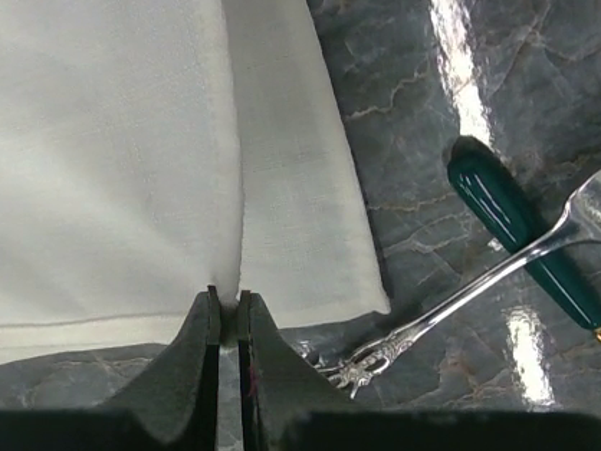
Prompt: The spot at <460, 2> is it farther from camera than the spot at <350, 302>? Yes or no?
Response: no

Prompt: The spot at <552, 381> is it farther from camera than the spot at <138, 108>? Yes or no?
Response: yes

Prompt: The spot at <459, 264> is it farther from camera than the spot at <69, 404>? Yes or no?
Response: no

